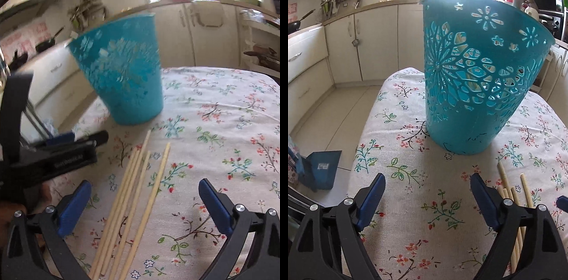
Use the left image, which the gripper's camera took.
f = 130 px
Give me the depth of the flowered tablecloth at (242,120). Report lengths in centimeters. Approx. 15.5cm
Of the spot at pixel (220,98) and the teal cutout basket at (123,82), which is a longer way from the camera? The spot at pixel (220,98)
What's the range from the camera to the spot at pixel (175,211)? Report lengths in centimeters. Approx. 11.2cm
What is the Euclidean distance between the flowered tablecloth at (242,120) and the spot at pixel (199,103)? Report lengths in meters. Approx. 0.082m
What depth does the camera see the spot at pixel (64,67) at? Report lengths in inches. Approx. 38.7in
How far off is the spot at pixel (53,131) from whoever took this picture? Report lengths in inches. Approx. 29.3in
